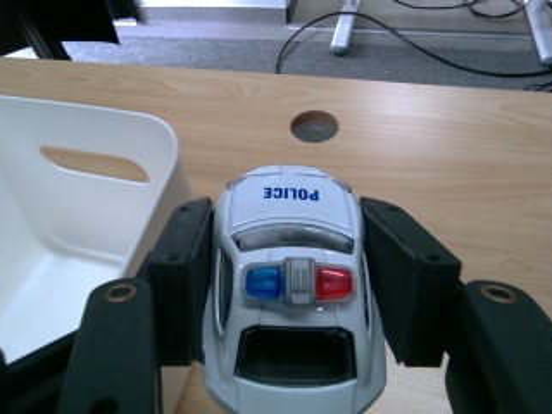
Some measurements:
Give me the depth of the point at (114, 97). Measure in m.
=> 0.452 metres
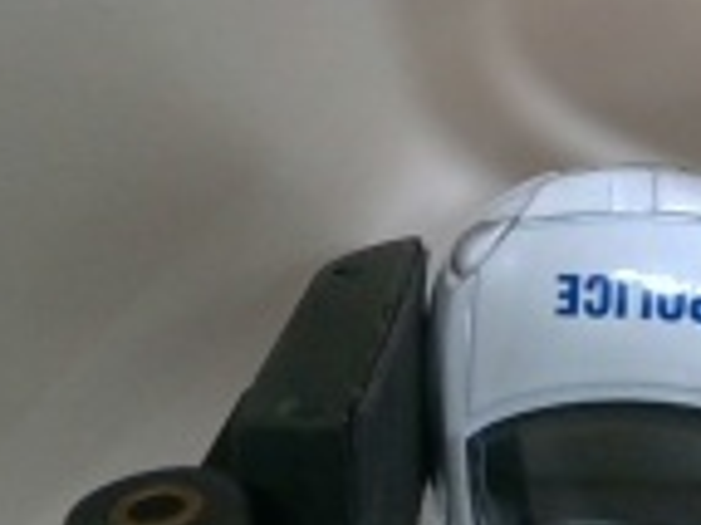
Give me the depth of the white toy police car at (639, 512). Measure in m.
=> 0.082 metres
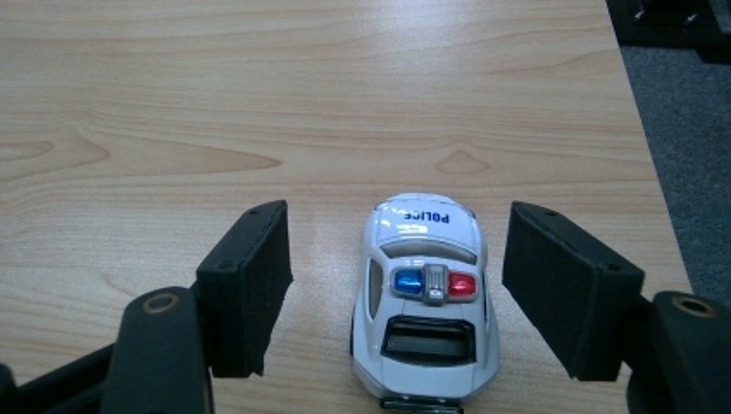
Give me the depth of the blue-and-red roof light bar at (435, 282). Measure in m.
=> 0.093 metres
